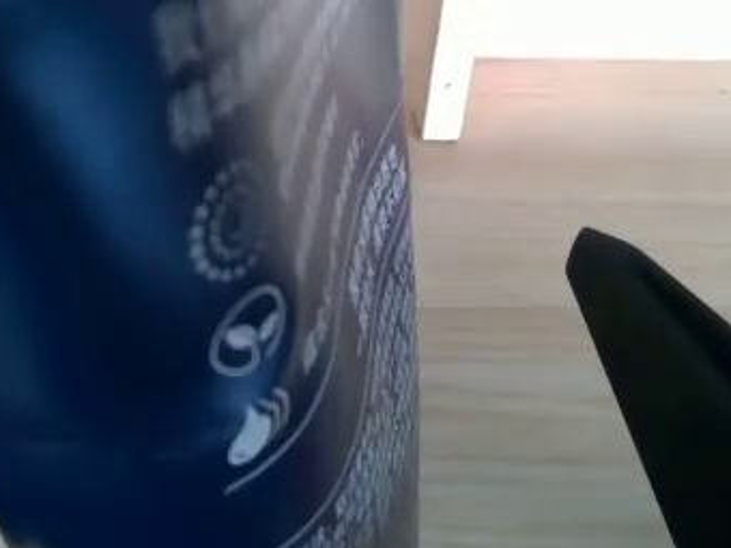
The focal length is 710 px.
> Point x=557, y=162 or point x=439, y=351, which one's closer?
Point x=439, y=351
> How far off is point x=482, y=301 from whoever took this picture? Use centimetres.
26.5 cm
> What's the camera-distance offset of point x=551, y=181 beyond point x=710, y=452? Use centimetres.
23.5 cm
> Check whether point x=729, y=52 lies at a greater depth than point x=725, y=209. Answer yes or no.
Yes
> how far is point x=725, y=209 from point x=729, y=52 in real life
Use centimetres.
14.0 cm
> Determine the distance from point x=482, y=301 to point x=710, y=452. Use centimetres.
17.1 cm
